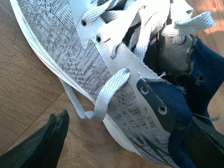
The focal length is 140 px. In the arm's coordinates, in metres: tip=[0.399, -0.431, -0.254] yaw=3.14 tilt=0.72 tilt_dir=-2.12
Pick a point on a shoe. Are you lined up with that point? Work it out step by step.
Shoe: pixel (70, 46)
Spot straight below the gripper: (124, 115)
Gap right in the image ~ -0.038 m
Gap up in the image ~ 0.048 m
Image right, in the arm's axes = (cos(yaw), sin(yaw)) = (cos(3.14), sin(3.14)) = (-1.000, 0.002)
Image up, in the arm's axes = (-sin(yaw), cos(yaw)) = (-0.002, -1.000)
Move = gap right * image right + gap up * image up = -0.038 * (-1.000, 0.002) + 0.048 * (-0.002, -1.000) = (0.038, -0.048) m
New position = tip + move = (0.399, -0.431) + (0.038, -0.048) = (0.437, -0.479) m
Distance to move = sqrt(0.038**2 + (-0.048)**2) = 0.061 m
Lined up (within 0.02 m)? 0.061 >= 0.02, so no
